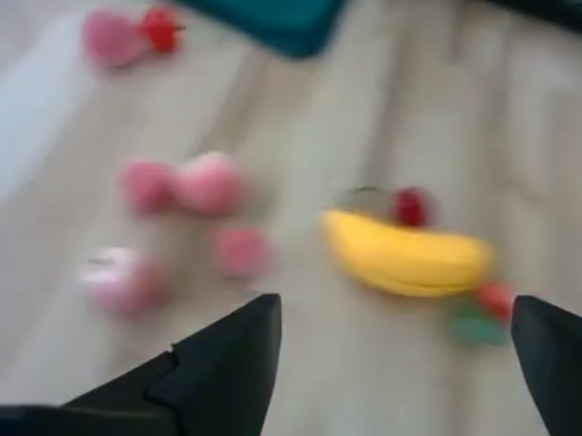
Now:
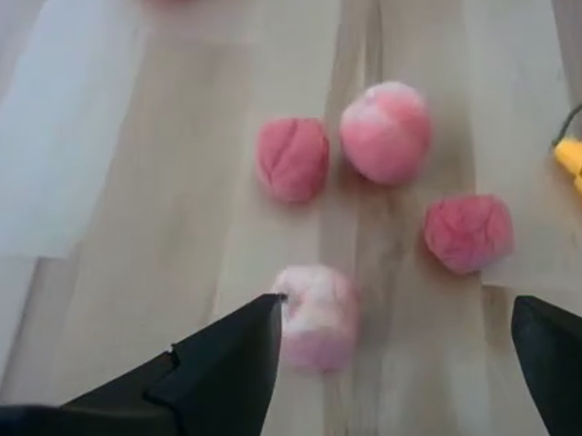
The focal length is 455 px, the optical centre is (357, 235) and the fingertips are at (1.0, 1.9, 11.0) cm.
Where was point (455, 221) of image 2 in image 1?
[231, 243]
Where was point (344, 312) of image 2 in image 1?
[135, 275]
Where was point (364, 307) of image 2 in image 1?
[164, 281]
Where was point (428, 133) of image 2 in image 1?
[241, 188]
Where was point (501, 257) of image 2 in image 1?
[261, 272]
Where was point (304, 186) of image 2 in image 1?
[143, 205]
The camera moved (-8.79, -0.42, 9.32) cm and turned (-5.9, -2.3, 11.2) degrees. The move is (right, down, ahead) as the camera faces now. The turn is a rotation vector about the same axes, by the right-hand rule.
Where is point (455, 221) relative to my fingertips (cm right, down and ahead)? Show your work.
Same point in image 1: (231, 243)
Lens distortion: small
Without the rotation = (231, 243) rotated by (5.9, 2.3, -11.2) degrees = (250, 219)
Parallax in x = 250 - 455 = -205 px
Pixels from centre = 250 - 357 = -107 px
Depth = (focal length * move right - pixels from centre * move ahead) / parallax = (455 * (-8.79) - (-107) * 9.32) / (-205) = (-3999.45 - (-997.24)) / (-205) = -3002.21 / (-205) = 14.6 cm
Right of the camera = (x - centre x) * depth / focal length = (455 - 357) * 14.6 / 455 = 3.1 cm
Down from the camera = (y - centre y) * depth / focal length = (221 - 235) * 14.6 / 455 = -0.4 cm
Offset = (right, down, depth) - fingertips = (3.1, -0.4, 14.6) - (1.0, 1.9, 11.0) = (2.1, -2.3, 3.6) cm
Is that point where the fingertips would close? no
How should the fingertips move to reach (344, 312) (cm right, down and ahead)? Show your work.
Same point in image 1: (135, 275)
Lens distortion: small
Without the rotation = (135, 275) rotated by (5.9, 2.3, -11.2) degrees = (166, 267)
Parallax in x = 166 - 344 = -178 px
Pixels from centre = 166 - 357 = -191 px
Depth = (focal length * move right - pixels from centre * move ahead) / parallax = (455 * (-8.79) - (-191) * 9.32) / (-178) = (-3999.45 - (-1780.12)) / (-178) = -2219.33 / (-178) = 12.5 cm
Right of the camera = (x - centre x) * depth / focal length = (344 - 357) * 12.5 / 455 = -0.4 cm
Down from the camera = (y - centre y) * depth / focal length = (312 - 235) * 12.5 / 455 = 2.1 cm
Offset = (right, down, depth) - fingertips = (-0.4, 2.1, 12.5) - (1.0, 1.9, 11.0) = (-1.4, 0.2, 1.5) cm
Is that point where the fingertips would close? maybe
